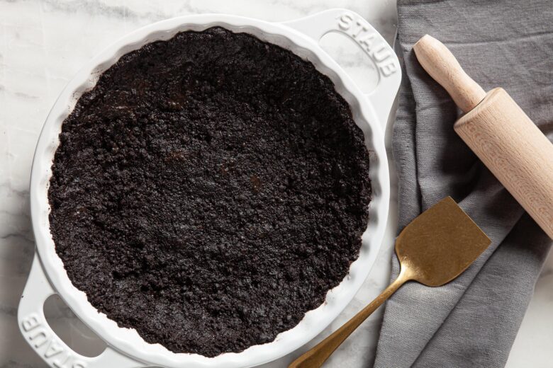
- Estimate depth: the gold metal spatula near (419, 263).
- 593 mm
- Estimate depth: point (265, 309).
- 584 mm
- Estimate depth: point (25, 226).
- 595 mm
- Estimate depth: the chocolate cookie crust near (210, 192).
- 588 mm
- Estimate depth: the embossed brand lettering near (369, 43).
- 558 mm
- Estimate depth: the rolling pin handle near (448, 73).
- 575 mm
